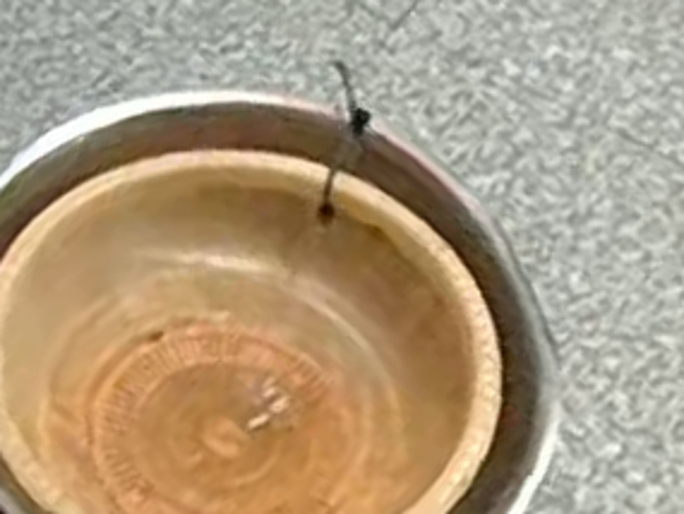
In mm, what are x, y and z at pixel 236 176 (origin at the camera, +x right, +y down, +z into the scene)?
(-70, -53, 998)

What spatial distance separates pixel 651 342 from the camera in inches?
43.08

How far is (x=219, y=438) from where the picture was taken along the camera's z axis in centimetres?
98.1

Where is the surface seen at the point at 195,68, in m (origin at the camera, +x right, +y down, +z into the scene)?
(-0.116, -0.150, 1.198)

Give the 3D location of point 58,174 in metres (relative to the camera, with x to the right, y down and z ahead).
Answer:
(-0.183, -0.053, 0.969)

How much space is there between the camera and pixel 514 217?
1.142m

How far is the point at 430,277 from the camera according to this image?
998 millimetres

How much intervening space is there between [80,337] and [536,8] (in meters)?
0.532

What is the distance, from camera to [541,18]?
129.2 centimetres

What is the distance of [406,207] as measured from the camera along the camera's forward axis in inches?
39.38

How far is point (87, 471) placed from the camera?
3.145ft

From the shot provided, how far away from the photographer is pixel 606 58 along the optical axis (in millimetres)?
1274

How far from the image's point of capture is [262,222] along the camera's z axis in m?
1.005

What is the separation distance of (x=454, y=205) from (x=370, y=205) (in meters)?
0.054
